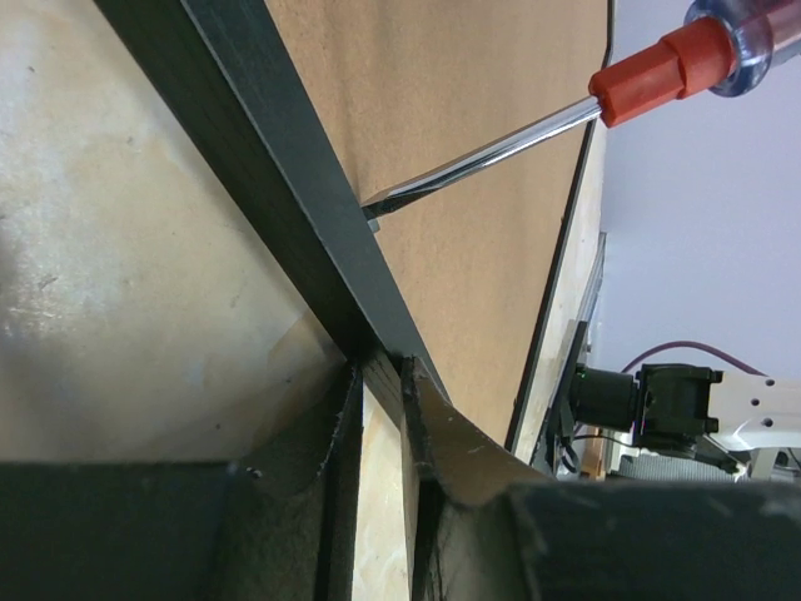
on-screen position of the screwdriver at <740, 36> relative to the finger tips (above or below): above
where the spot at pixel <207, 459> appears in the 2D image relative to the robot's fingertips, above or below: below
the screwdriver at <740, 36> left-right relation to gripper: right
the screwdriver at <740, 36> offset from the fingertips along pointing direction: 24 millimetres
